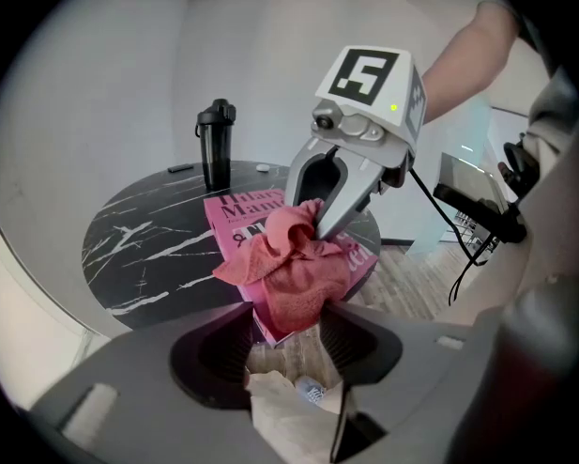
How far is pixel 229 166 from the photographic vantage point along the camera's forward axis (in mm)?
350

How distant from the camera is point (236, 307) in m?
0.075

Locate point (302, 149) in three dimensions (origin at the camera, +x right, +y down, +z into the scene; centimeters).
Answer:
(1.6, -9.9, 15.6)

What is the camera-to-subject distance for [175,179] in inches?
14.98

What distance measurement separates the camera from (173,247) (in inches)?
6.59

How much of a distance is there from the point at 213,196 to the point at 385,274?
1.404 meters

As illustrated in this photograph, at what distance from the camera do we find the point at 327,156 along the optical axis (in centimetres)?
13.6

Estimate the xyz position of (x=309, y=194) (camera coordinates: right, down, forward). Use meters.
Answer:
(0.025, -0.046, 0.173)

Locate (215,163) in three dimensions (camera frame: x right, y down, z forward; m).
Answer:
(-0.184, -0.171, 0.309)

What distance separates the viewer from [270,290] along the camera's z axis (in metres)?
0.103

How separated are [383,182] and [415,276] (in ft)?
5.262

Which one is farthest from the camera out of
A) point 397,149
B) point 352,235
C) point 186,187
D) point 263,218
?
point 186,187

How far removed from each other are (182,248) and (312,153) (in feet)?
0.689

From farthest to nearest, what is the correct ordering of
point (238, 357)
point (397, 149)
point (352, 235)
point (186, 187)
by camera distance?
point (186, 187)
point (352, 235)
point (397, 149)
point (238, 357)

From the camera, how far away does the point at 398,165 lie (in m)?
0.092

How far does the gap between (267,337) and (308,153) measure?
18.4cm

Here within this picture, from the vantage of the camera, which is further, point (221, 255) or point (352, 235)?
point (352, 235)

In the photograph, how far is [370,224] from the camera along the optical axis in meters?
0.298

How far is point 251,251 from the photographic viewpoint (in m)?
0.119

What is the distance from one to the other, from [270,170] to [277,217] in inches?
20.89

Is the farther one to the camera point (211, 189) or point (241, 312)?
point (211, 189)

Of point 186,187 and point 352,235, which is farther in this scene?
point 186,187

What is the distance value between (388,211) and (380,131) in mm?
1442
